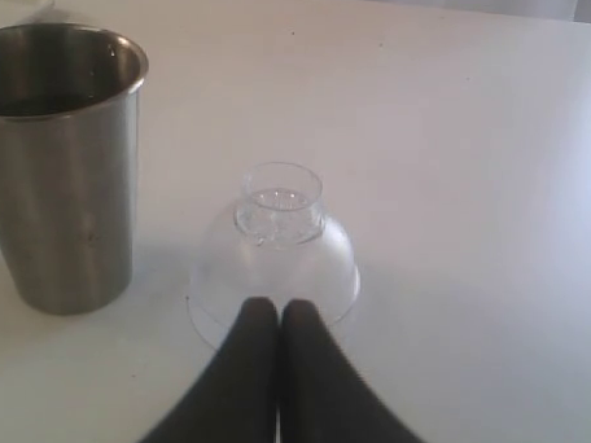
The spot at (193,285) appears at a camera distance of 34 centimetres.
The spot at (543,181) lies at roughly 44 centimetres from the camera.
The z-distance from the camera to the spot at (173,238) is 37 centimetres.
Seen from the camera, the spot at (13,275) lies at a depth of 31 centimetres.
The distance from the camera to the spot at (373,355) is 31 centimetres.
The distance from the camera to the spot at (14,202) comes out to 27 centimetres.
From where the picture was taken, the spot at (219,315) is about 33 centimetres away.
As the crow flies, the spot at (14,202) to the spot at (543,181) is 33 centimetres.
